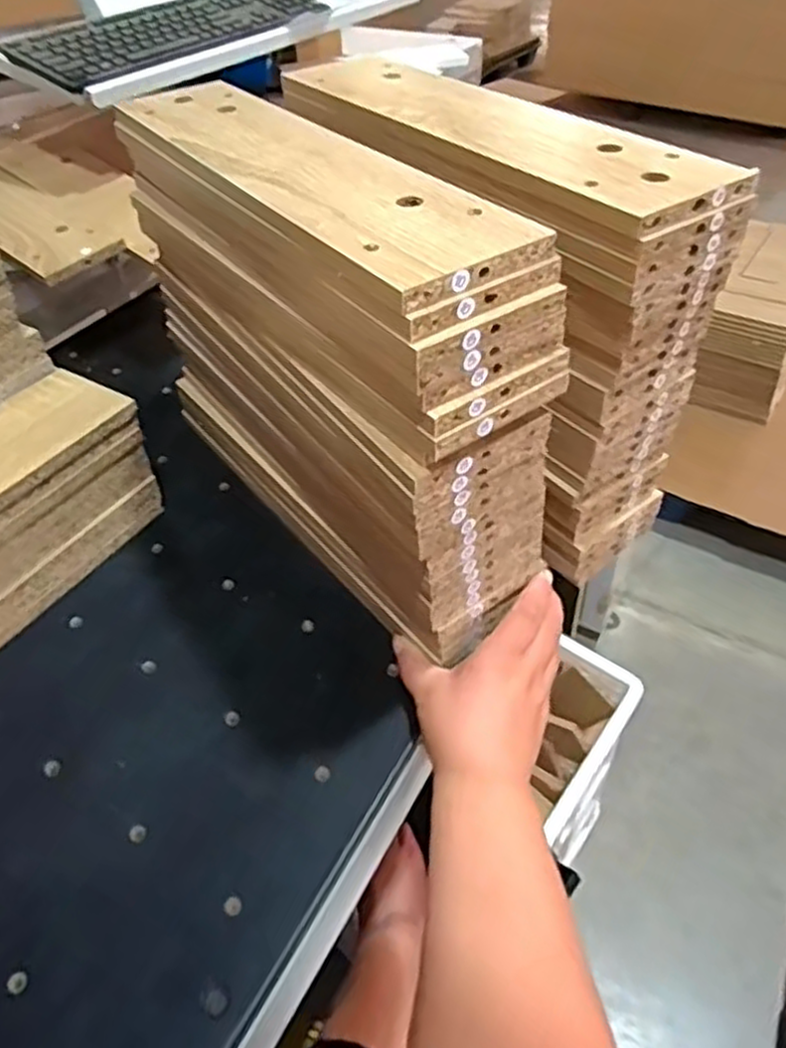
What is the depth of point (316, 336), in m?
0.472
